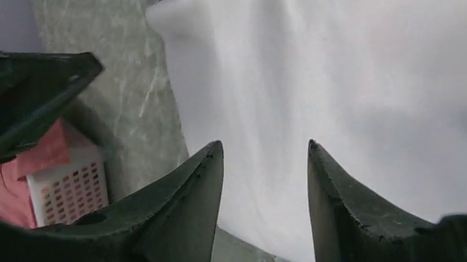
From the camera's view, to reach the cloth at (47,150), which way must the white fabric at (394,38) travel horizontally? left
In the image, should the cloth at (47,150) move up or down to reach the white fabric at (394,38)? up
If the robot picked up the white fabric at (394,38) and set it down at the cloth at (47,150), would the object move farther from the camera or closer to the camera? farther
